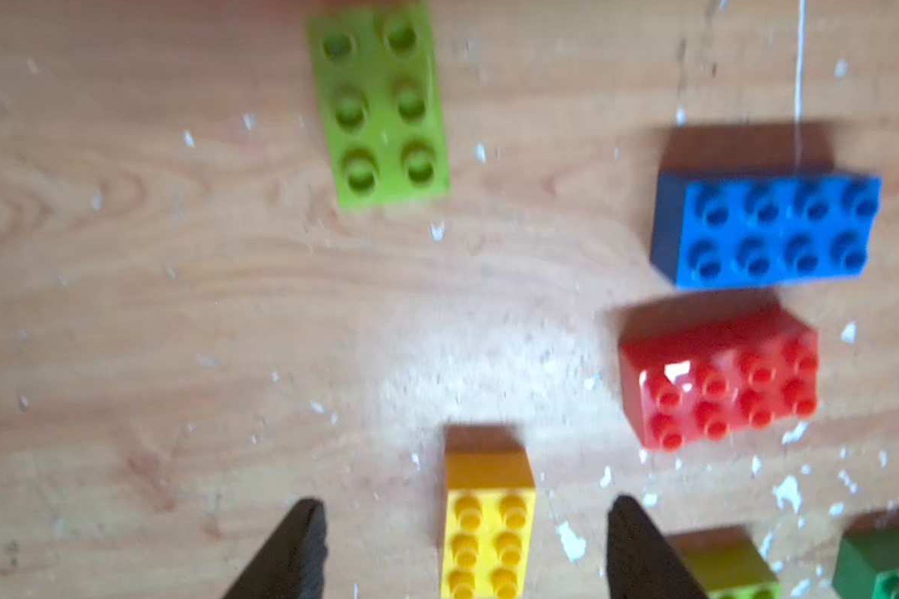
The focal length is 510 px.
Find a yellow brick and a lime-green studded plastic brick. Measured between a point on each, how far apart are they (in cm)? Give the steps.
Yellow brick: pixel (490, 479), depth ≈ 18.3 cm
Lime-green studded plastic brick: pixel (374, 65), depth ≈ 13.2 cm
Difference in the image plane ≈ 12.7 cm
Depth difference = 18.3 - 13.2 = 5.1 cm
Total distance = √(difference in the image plane² + depth difference²) = √(12.7² + 5.1²) = 13.7 cm
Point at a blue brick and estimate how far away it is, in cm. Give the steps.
Location: (743, 233)
Edges: (653, 230), (870, 232)
Size in pixels = √((870 - 653)² + (232 - 230)²) = 217 px
Actual size ≈ 6.7 cm
Distance = focal length · actual size / size in pixels = 510 · 6.7 / 217 = 15.7 cm
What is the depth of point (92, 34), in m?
0.137
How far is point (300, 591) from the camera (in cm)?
8.2
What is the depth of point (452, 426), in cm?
19.1
